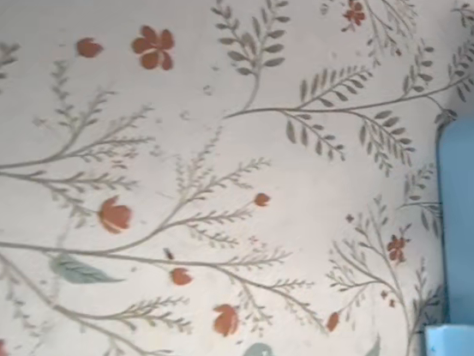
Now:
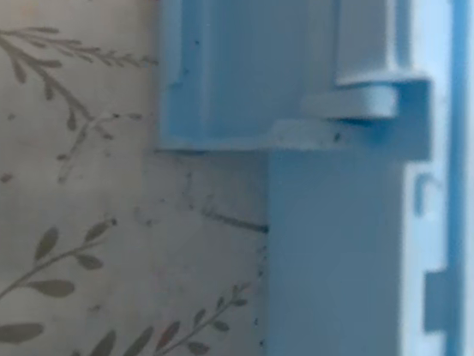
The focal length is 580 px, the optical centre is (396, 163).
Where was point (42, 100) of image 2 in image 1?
out of view
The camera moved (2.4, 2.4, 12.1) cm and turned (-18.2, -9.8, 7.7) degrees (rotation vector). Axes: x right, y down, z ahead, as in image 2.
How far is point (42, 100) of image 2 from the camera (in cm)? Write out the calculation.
Same point in image 1: out of view, so can't triangulate
Depth ≈ 10.7 cm
